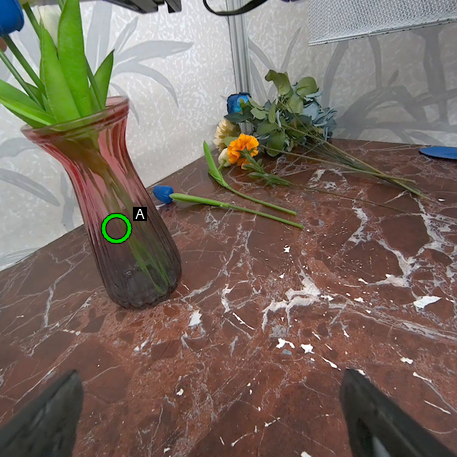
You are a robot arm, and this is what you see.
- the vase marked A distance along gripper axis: 7.8 inches
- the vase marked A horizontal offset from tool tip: left by 3.9 inches
